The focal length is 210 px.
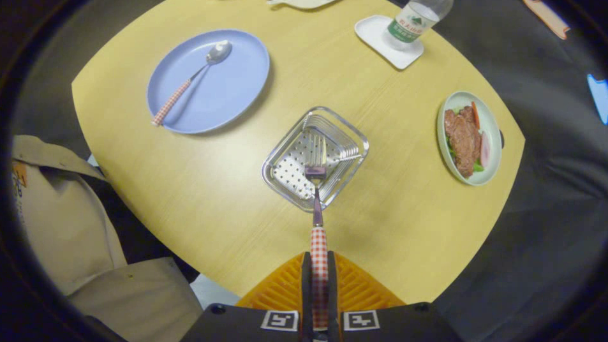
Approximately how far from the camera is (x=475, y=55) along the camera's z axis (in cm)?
33.8

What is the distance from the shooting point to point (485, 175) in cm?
31.2

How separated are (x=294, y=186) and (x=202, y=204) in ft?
0.491

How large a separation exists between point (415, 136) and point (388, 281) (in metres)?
0.308

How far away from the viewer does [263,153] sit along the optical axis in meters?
0.302

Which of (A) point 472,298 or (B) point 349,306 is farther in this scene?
(A) point 472,298

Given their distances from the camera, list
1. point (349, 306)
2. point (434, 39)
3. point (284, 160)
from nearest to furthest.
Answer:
point (349, 306), point (284, 160), point (434, 39)

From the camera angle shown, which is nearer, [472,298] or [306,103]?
[306,103]

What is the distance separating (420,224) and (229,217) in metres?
0.322

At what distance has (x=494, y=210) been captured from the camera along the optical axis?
33.6 centimetres

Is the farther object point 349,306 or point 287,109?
point 287,109

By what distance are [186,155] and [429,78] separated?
0.479 metres

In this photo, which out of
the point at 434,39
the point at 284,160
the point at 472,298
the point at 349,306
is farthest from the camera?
the point at 472,298

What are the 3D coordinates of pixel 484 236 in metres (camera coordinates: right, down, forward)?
(0.423, 0.180, 0.332)

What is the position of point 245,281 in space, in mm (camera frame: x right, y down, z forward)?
(-103, 211, 298)

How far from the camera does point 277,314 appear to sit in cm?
6.6

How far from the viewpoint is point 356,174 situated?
12.37 inches

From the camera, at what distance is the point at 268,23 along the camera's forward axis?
30.6 cm

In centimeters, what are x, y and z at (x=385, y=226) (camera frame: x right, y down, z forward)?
(13.2, 10.6, 31.5)

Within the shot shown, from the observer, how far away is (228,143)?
0.982 ft

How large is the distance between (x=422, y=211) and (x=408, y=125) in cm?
17.8

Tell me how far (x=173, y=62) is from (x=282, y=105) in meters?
0.234

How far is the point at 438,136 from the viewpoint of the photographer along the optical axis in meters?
0.315
